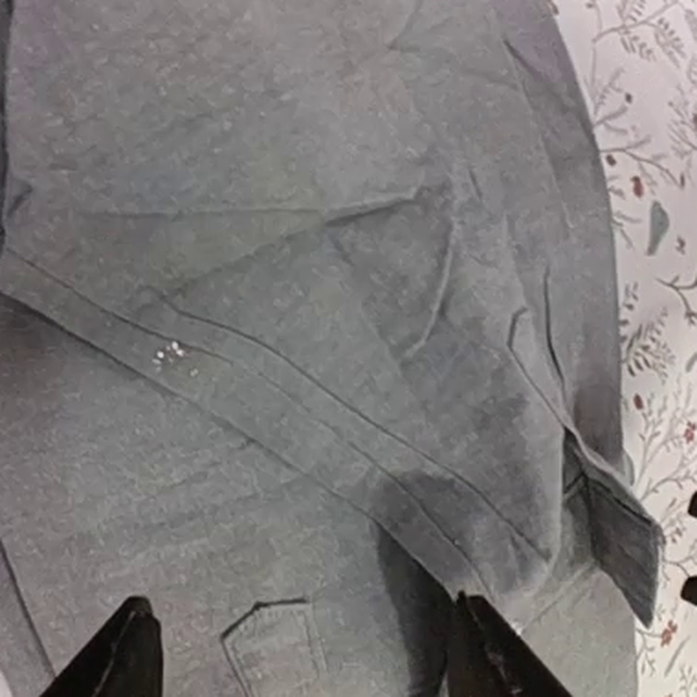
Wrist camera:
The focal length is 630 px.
In the left-right direction, the grey cloth @ (266,143) is displaced from the claw by 1.0 centimeters to the left.
In the wrist camera image, the vertical offset of the grey cloth @ (266,143) from the gripper's pointing line is 5.8 centimeters up.
From the viewpoint of this photo, the grey cloth @ (266,143) is 15.5 centimeters away.
